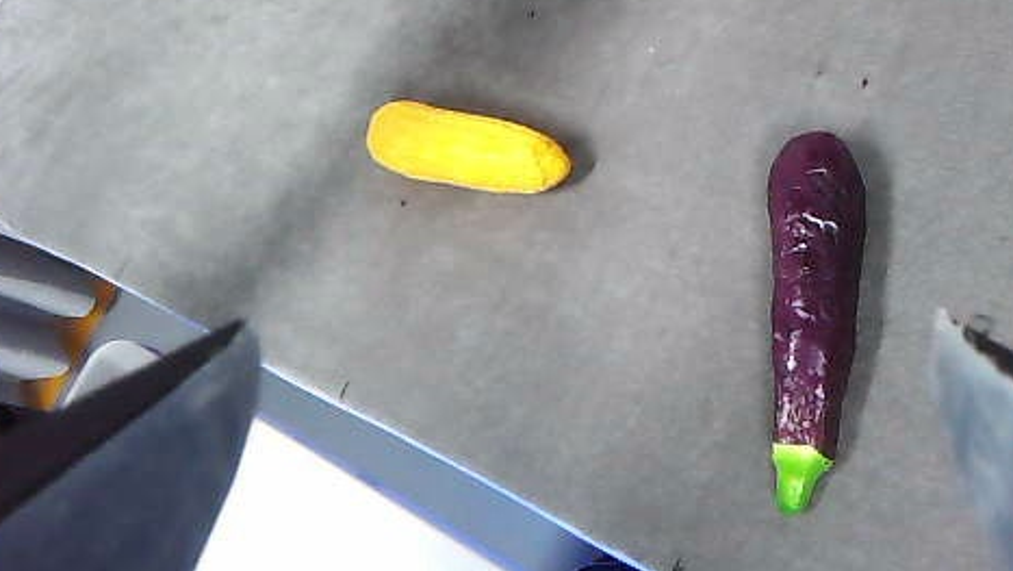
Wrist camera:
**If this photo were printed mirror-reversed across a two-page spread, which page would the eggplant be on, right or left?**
Left.

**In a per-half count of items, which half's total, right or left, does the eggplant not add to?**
Left.

